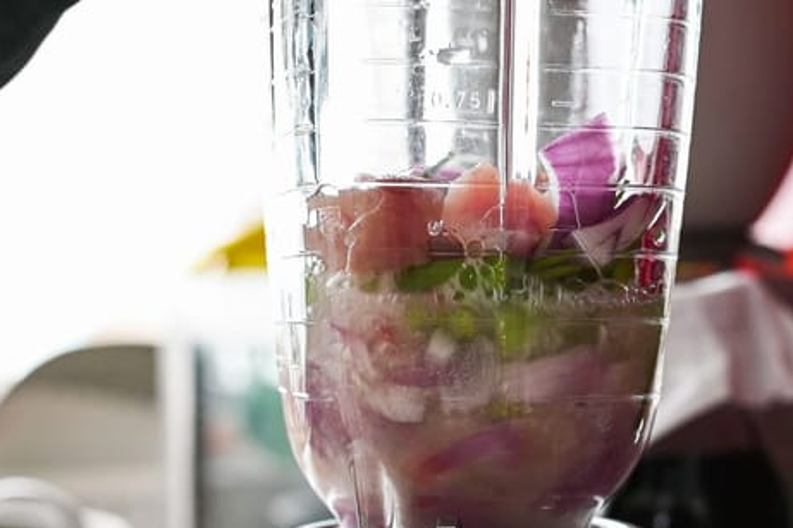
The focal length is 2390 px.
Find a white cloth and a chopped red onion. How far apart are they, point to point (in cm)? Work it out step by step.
White cloth: pixel (743, 355), depth ~ 125.8 cm
Chopped red onion: pixel (582, 174), depth ~ 81.0 cm
Difference in the image plane ~ 12.3 cm
Depth difference = 125.8 - 81.0 = 44.8 cm
Distance = sqrt(difference in the image plane**2 + depth difference**2) = sqrt(12.3**2 + 44.8**2) = 46.5 cm
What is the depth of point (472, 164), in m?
0.81
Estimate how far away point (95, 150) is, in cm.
181.2
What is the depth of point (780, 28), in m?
1.42
